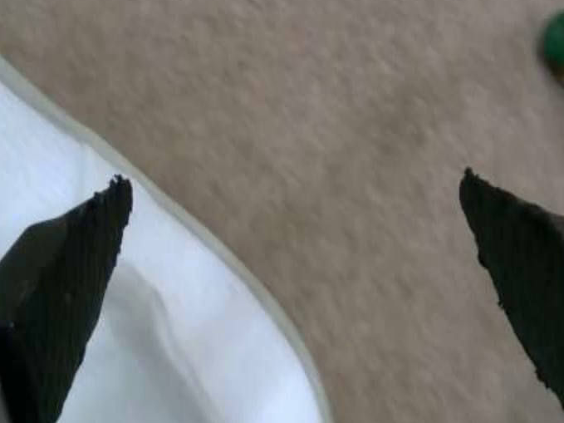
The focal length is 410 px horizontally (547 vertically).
1. Give me the range from the camera to point (463, 14). I need it in centimetres.
The depth is 39.1 cm.
2. Q: distance between point (149, 73) and point (463, 14)? I need it in centimetres.
The distance is about 31.9 cm.
3. Give me the depth of point (489, 384). I need it in centimetres.
32.5 cm or so.
4. In terms of distance to the camera, which is greater: point (190, 164) or point (443, 214)?
Point (443, 214), by depth.
5. At what distance from the camera does point (149, 73) appear? I need it in centimetres.
Estimated at 20.6 cm.
6. camera to point (394, 229) distance pls
I need it in centimetres.
I'd say 29.1 cm.
